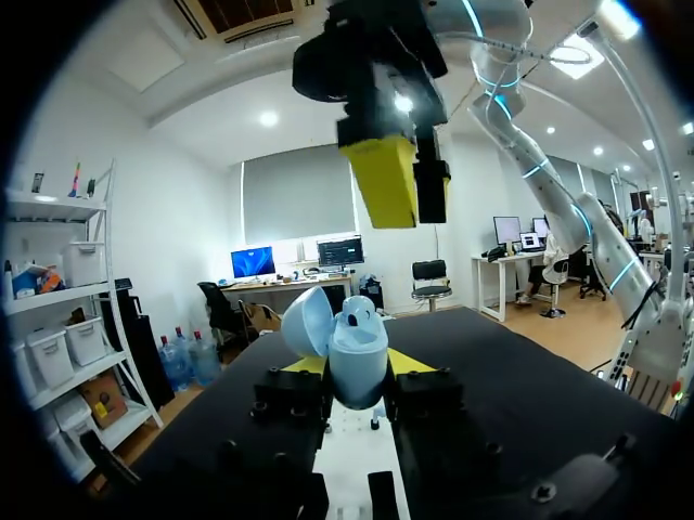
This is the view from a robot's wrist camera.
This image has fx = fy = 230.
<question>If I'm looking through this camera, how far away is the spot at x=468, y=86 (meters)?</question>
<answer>1.51</answer>
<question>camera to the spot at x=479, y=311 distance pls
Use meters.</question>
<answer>2.45</answer>
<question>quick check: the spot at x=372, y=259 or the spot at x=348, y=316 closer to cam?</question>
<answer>spot at x=348, y=316</answer>
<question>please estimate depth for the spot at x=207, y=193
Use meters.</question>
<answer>2.41</answer>
